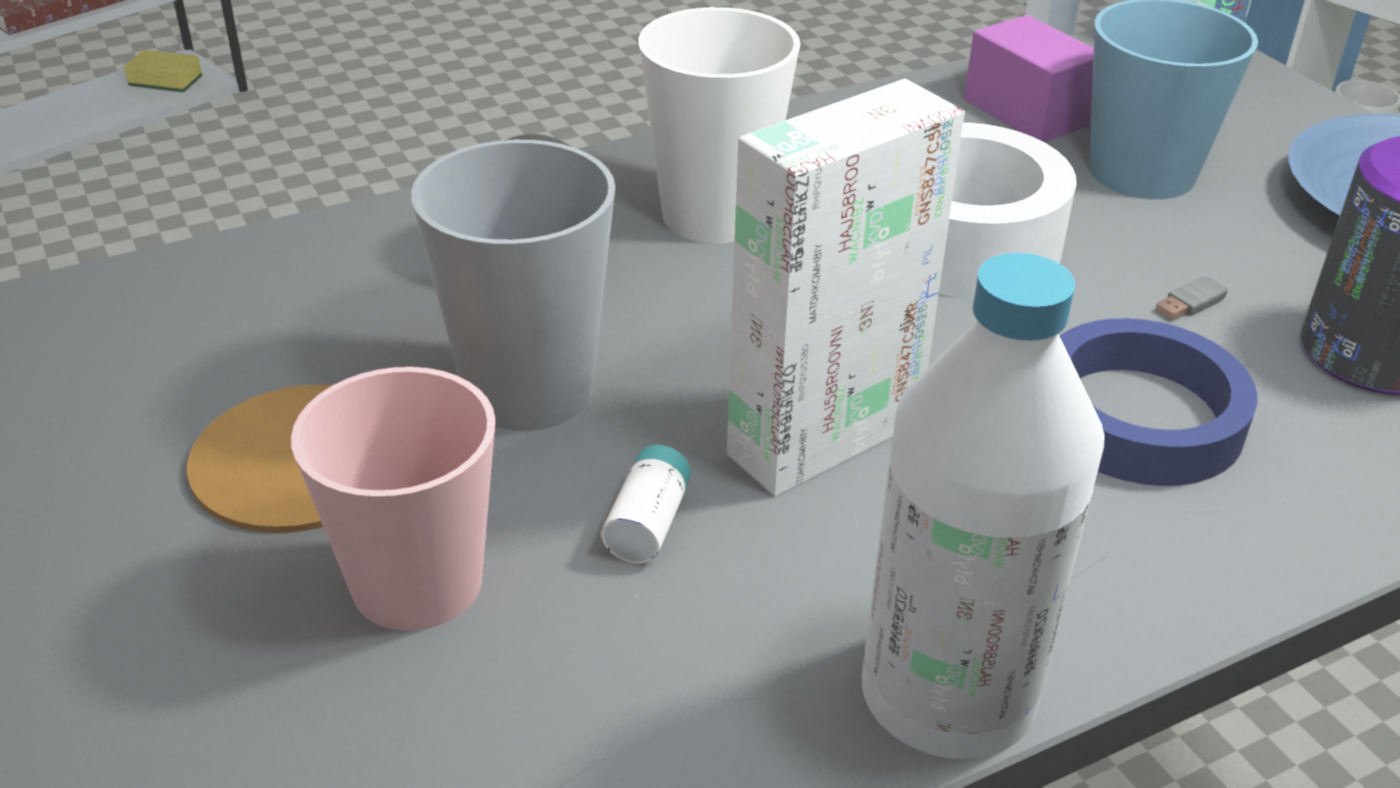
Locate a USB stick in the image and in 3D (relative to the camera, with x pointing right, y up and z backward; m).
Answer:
(1191, 298), at (0.264, 0.051, -0.776)

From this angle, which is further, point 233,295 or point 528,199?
point 233,295

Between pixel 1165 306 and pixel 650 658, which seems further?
pixel 1165 306

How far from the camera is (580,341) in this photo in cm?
66.9

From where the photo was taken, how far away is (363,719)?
0.556 metres

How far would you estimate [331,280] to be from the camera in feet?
2.589

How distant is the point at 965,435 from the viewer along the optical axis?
1.520 feet

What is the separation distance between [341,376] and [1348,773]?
115.6 centimetres

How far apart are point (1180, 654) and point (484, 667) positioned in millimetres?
282

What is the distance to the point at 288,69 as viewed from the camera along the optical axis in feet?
8.566

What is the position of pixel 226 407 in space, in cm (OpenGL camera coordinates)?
(-23.0, -0.7, -70.2)

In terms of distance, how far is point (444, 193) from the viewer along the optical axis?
2.198 feet

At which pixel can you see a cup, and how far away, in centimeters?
[519,286], 62.7 centimeters

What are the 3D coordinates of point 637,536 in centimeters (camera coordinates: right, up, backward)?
(-2.6, -6.0, -61.3)

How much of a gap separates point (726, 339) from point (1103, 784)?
0.874 meters

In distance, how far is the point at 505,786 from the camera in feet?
1.748

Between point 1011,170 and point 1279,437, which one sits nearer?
point 1279,437

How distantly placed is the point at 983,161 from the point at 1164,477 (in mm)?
248

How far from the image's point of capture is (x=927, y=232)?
624mm
